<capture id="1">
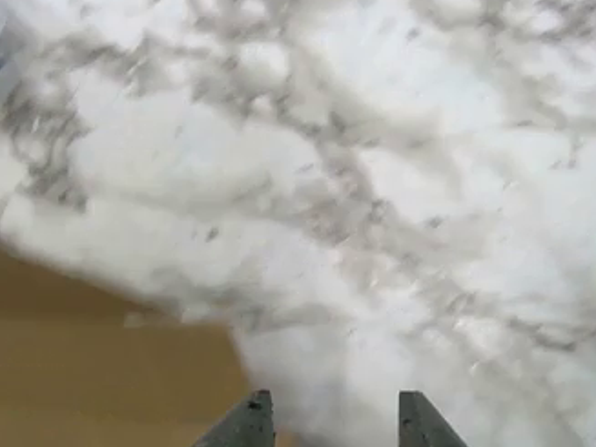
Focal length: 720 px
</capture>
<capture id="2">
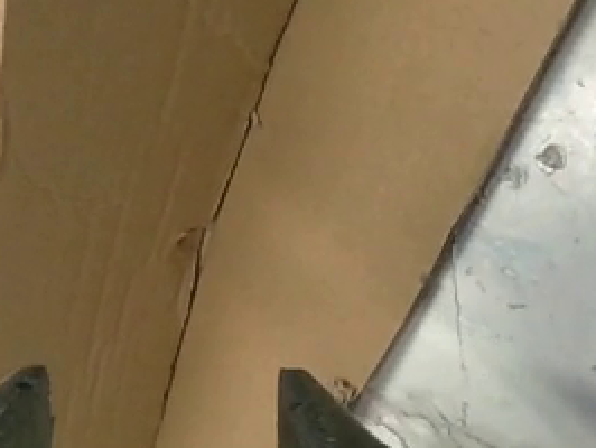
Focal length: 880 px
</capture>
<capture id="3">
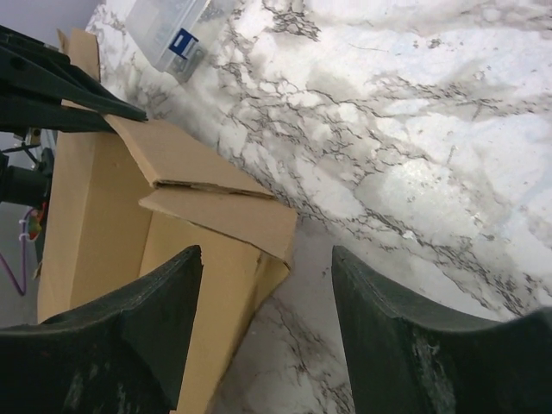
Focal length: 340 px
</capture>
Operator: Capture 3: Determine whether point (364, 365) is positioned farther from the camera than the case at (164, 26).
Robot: No
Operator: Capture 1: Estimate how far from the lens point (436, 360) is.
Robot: 31.9 cm
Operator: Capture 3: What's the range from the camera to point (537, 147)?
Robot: 18.6 cm
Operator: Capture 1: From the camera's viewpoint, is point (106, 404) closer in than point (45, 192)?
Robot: Yes
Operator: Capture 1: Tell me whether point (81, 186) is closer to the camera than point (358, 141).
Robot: No
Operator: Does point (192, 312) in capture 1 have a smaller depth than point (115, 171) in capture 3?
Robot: No
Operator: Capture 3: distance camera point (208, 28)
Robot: 40.1 cm
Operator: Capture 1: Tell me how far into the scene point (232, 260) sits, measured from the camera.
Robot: 39.7 cm
